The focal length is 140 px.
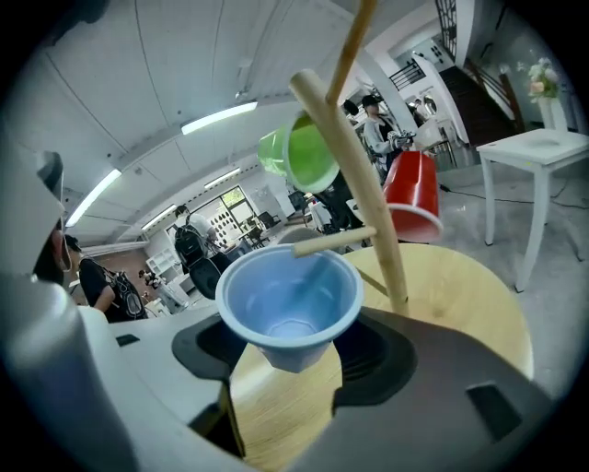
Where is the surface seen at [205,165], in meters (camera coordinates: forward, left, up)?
(3.097, 2.285, 1.808)

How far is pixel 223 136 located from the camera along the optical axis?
8.162 feet

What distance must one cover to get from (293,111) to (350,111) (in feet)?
6.792

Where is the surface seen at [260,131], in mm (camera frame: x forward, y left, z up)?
(3151, 843, 2722)

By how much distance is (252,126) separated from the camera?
2.736 meters

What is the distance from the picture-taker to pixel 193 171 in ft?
9.662

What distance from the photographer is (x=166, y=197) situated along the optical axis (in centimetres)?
283.0

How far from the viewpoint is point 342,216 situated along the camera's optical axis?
162.6cm

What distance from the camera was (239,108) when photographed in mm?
1549

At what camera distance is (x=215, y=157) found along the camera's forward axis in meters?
3.067

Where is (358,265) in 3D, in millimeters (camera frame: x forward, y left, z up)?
(385, -194, -93)

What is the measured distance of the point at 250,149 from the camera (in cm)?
375.4

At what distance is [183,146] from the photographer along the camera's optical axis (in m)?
1.958
